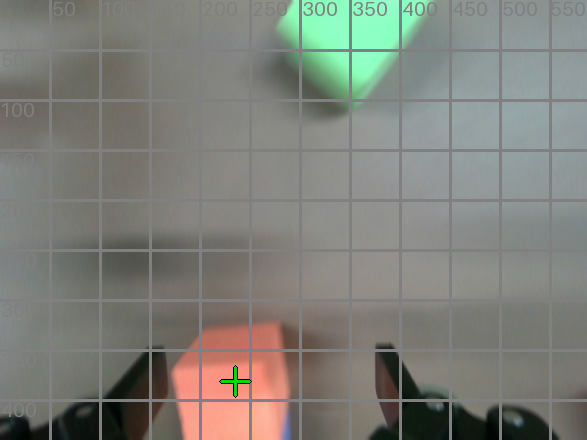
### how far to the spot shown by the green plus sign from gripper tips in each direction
0.023 m to the left, 0.036 m down, 0.034 m forward.

